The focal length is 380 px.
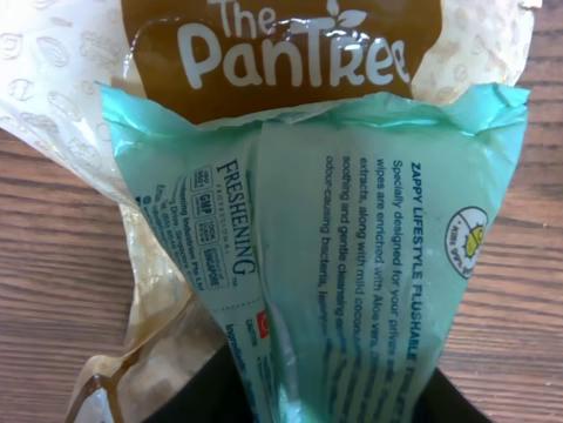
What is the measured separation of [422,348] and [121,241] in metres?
0.12

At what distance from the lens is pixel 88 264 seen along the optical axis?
15.1 centimetres

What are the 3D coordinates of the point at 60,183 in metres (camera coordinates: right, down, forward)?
(-0.076, -0.010, 0.140)

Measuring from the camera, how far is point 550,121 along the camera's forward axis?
0.381 feet

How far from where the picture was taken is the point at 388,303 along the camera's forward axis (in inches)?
2.60

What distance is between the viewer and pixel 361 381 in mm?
67

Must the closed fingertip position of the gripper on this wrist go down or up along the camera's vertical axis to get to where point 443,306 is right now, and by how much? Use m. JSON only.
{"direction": "up", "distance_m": 0.017}

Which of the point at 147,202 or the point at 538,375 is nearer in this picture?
the point at 147,202

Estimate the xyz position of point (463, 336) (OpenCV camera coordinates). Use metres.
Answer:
(0.074, 0.051, 0.147)

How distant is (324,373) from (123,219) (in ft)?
0.32

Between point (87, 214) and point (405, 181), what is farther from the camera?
point (87, 214)

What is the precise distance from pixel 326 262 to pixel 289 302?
0.01m

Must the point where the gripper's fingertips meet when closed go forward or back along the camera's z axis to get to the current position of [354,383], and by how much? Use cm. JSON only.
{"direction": "back", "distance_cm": 2.8}

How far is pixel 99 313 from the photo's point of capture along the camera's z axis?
158 mm

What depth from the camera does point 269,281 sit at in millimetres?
71

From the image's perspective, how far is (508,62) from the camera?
106 millimetres

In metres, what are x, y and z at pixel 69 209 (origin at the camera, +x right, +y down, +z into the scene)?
(-0.075, -0.001, 0.143)

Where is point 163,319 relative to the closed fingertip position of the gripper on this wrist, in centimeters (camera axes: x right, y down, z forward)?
(-5.1, 0.5, 4.8)

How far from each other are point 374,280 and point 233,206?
1.19 inches

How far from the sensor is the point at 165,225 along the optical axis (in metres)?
0.08

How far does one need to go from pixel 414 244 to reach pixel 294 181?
2.5cm

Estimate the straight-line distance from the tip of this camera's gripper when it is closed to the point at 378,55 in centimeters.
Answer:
7.7

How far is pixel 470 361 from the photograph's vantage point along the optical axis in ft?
0.49

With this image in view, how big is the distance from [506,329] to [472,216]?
0.10 meters

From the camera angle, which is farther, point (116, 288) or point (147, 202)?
point (116, 288)
